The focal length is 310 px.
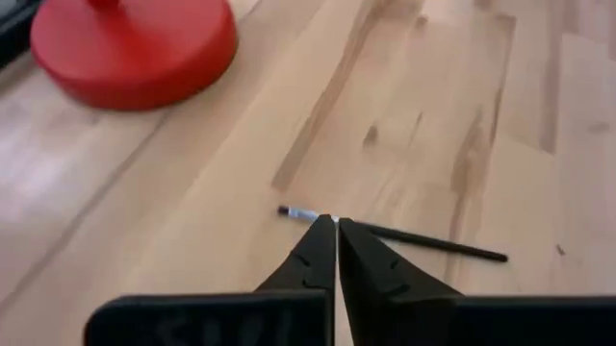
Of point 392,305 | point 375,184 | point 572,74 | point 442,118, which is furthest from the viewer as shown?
point 572,74

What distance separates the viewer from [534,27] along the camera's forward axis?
29.6cm

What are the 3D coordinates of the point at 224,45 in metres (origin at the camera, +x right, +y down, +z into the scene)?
(-0.065, -0.099, 0.236)

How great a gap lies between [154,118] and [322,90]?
0.125 m

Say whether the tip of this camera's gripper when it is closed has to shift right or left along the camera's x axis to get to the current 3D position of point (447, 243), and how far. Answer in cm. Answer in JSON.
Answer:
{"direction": "right", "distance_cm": 7.3}

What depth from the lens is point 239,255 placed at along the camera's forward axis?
0.587 feet

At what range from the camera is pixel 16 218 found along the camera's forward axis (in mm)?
181

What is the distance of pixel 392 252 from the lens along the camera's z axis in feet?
0.255

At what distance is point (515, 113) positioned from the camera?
24.2 cm

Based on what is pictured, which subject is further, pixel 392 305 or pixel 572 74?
pixel 572 74

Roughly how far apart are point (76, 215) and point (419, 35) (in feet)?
0.979

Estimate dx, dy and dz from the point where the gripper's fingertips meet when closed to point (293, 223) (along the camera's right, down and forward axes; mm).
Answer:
(-21, 10, 80)

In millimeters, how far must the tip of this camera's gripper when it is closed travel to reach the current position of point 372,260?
37

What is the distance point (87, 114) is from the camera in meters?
0.219

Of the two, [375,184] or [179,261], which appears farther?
[375,184]

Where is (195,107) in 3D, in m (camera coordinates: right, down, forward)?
(-0.084, -0.050, 0.228)

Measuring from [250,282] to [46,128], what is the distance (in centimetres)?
17.9

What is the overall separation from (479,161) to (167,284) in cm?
21.5

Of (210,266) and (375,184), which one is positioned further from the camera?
(375,184)

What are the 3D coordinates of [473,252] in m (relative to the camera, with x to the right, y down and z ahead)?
(0.098, 0.046, 0.187)

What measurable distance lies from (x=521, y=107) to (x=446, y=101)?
0.061 meters

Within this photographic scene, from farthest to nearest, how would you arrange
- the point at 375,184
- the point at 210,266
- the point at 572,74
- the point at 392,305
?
the point at 572,74, the point at 375,184, the point at 210,266, the point at 392,305

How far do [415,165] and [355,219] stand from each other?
60mm

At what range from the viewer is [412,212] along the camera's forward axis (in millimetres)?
198

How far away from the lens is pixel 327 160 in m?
0.213

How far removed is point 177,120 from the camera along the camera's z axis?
0.727 feet

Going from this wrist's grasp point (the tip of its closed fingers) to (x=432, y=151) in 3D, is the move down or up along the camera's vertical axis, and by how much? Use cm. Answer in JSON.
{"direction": "up", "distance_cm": 3.6}
